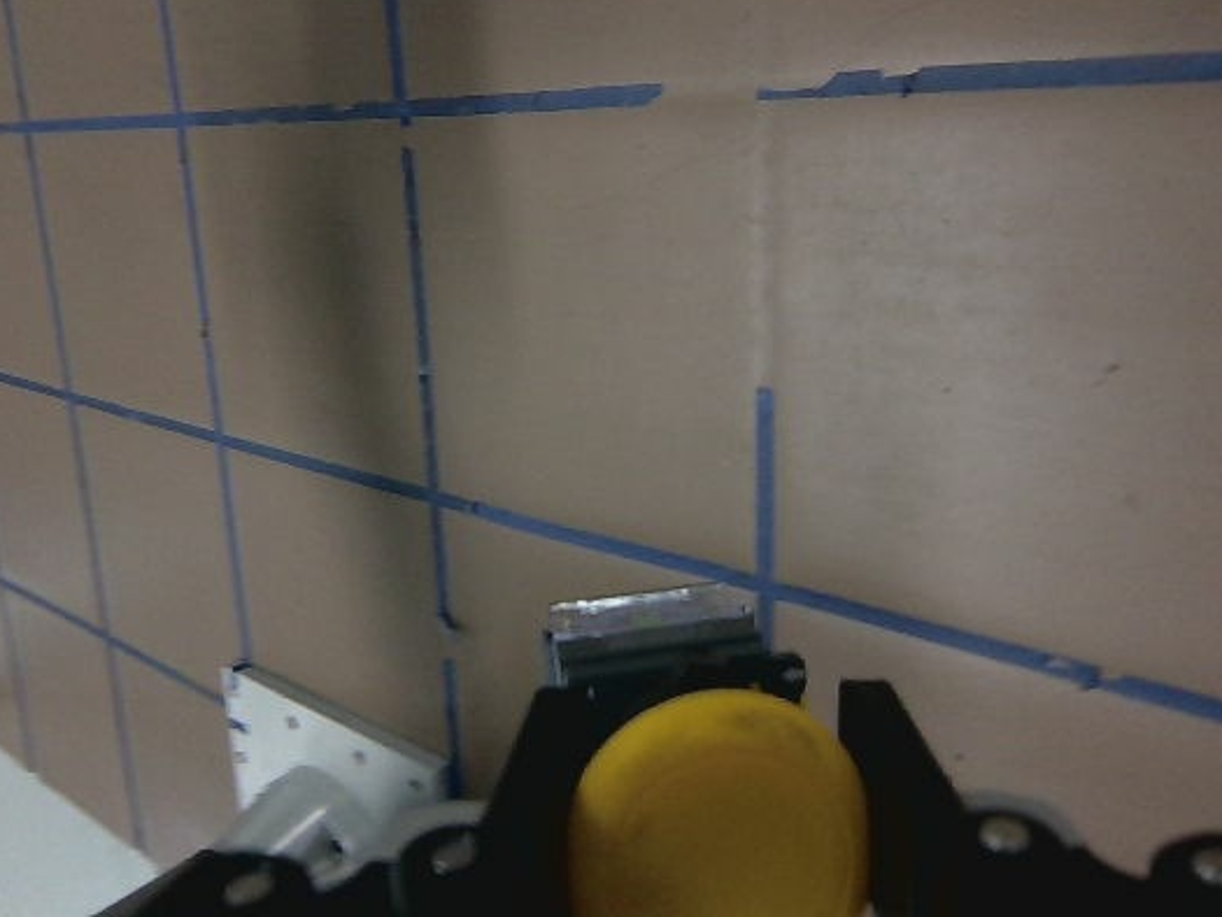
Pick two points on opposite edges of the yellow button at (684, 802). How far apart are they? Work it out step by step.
Actual size: about 3.6 cm
Endpoints: (576, 802), (864, 802)
Apparent size = 864 - 576 = 288 px
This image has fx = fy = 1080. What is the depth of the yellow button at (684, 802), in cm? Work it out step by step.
Distance from the camera = focal length * actual size / apparent size = 1080 * 3.6 / 288 = 13.5 cm
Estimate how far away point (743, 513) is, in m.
0.538
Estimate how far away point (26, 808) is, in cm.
136.6
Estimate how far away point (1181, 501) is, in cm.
41.0
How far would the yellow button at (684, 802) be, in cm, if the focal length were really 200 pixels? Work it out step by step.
Distance from the camera = focal length * actual size / apparent size = 200 * 3.6 / 288 = 2.5 cm
